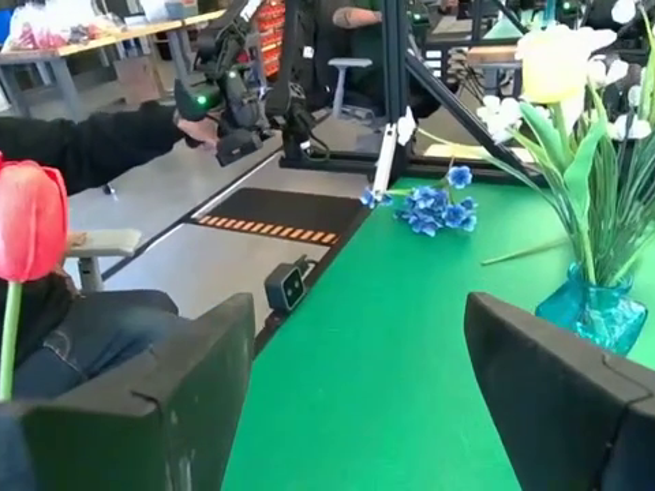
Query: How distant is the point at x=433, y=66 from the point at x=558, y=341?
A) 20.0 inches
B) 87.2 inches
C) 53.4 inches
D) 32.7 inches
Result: B)
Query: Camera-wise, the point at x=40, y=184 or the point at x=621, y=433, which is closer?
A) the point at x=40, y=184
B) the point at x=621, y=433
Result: B)
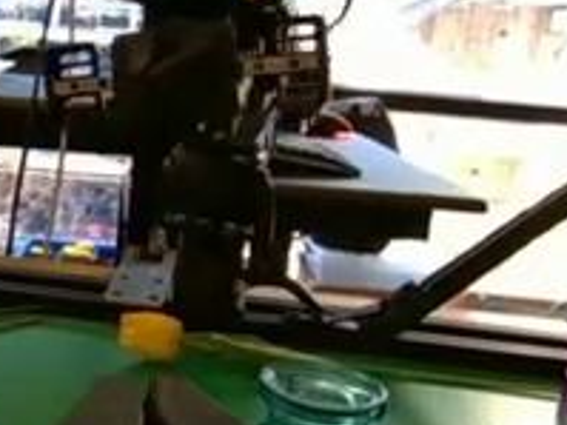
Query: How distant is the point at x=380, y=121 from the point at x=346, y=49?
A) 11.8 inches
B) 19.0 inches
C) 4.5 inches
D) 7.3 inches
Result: A)
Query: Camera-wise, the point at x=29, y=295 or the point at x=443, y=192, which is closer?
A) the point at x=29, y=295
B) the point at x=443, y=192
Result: A)
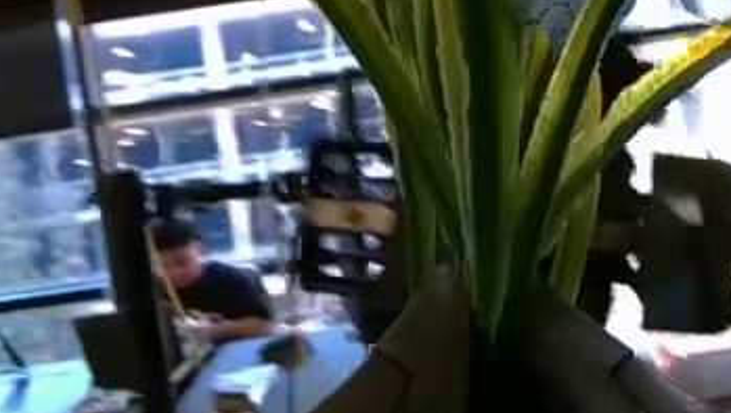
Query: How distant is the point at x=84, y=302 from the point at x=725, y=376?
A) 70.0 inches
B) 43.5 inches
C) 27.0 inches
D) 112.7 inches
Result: D)
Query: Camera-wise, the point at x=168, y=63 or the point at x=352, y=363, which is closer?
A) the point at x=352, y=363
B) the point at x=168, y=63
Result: A)
